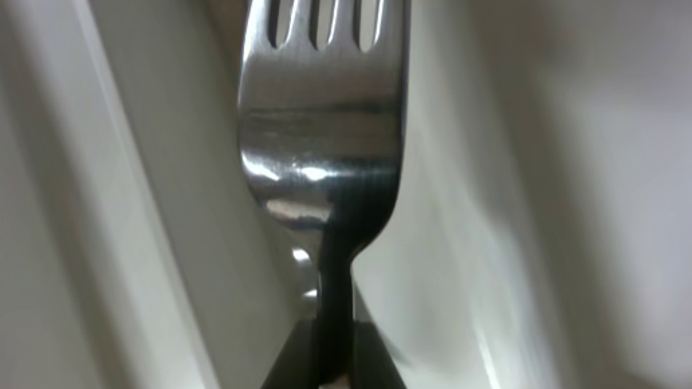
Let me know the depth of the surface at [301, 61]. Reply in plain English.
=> 2.7 inches or so.
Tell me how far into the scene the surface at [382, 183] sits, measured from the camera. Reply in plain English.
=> Roughly 2.9 inches.
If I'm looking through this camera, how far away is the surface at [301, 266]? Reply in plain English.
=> About 6.9 inches.
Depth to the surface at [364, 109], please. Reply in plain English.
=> Roughly 2.7 inches.
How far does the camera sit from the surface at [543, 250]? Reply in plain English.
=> Roughly 6.2 inches from the viewpoint.
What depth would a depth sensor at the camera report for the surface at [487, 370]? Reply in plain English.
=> The surface at [487, 370] sits about 6.6 inches away.
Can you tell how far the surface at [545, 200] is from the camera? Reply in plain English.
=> Roughly 6.1 inches from the viewpoint.
